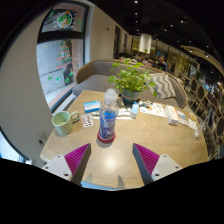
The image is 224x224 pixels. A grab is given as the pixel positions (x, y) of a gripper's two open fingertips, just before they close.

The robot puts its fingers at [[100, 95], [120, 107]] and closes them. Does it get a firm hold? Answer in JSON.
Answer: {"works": true}

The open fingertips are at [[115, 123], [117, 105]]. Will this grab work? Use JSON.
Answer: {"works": false, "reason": "misses"}

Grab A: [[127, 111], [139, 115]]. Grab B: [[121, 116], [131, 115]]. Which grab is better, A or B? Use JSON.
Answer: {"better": "A", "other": "finger_hits_object"}

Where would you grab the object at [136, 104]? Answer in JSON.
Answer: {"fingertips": [[129, 109], [138, 112]]}

